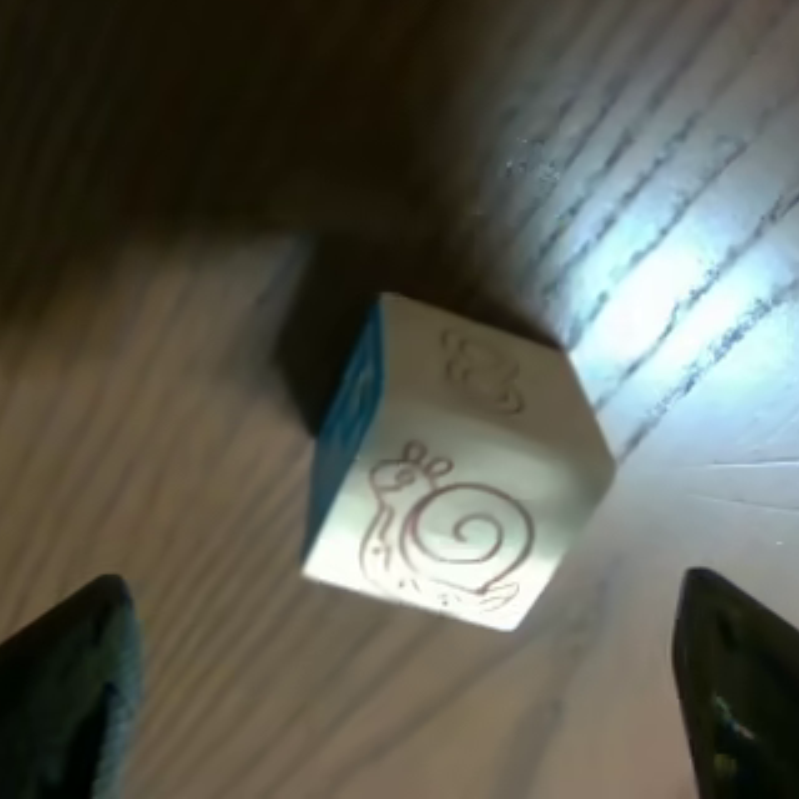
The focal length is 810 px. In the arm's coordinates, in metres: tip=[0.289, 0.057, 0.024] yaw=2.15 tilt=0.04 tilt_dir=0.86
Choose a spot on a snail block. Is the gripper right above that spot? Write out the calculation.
Snail block: at (463, 470)
Spot straight below the gripper: (390, 593)
Error right in the picture ≈ 0.008 m
Error up in the picture ≈ 0.019 m
Picture right, in the arm's axes = (cos(yaw), sin(yaw)) = (cos(2.15), sin(2.15)) = (-0.547, 0.837)
Picture up, in the arm's axes = (-sin(yaw), cos(yaw)) = (-0.837, -0.547)
Move = error right * picture right + error up * picture up = 0.008 * (-0.547, 0.837) + 0.019 * (-0.837, -0.547) = (-0.020, -0.004) m
New position = tip + move = (0.289, 0.057) + (-0.020, -0.004) = (0.269, 0.053) m
Length of the move = sqrt((-0.020)^2 + (-0.004)^2) = 0.02040 m
Lined up (within 0.02 m)? 0.02040 >= 0.02, so no
